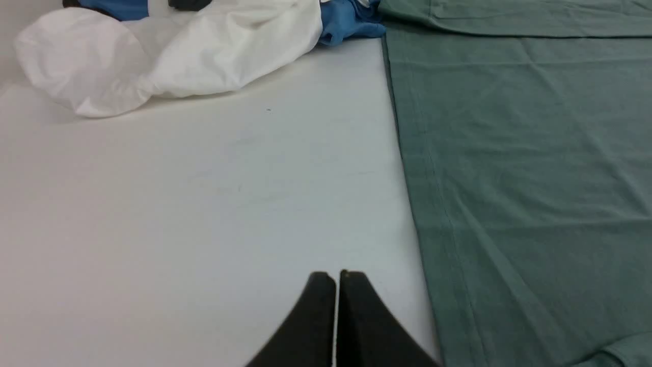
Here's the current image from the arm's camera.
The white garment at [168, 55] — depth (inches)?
15.7
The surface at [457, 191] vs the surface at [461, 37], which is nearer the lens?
surface at [457, 191]
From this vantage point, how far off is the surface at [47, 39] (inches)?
16.7
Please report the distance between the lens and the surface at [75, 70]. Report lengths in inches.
16.8
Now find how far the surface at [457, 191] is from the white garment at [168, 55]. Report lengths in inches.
10.6
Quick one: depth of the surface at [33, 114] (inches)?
16.1
